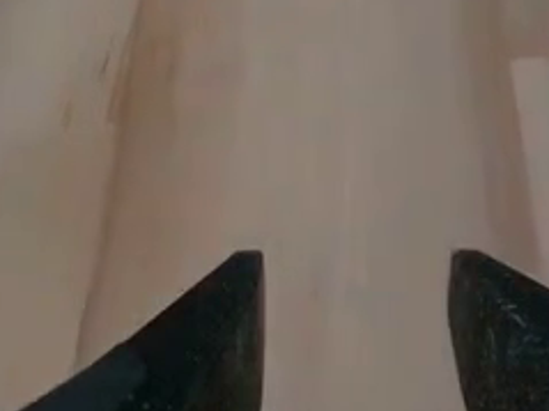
please estimate depth for the point at (515,74)
[inches] Reply in plain English.
The camera is 9.5 inches from the point at (515,74).
Estimate how far from the lens the point at (21,132) is. [inches] Reply in plain English.
The point at (21,132) sits about 10.6 inches away.
Compute the depth of the point at (141,145) in camera coordinates. [inches] Reply in plain English.
That's 10.1 inches.
From this vantage point, how far off is the point at (306,120) (inches)? Reply in plain English.
Somewhere near 9.8 inches.
What is the true 3D distance from the point at (295,111) to the point at (141,145) (inches)? Reply in plain English.
Somewhere around 2.1 inches.
Need depth of the point at (299,196) from the camera. [inches] Reply in plain English.
Roughly 9.3 inches.
depth of the point at (295,111)
[inches] Reply in plain English.
9.9 inches from the camera.
If I'm looking through this camera, how far away is the point at (288,265) (inches)? Reply in plain English.
Maybe 8.8 inches.
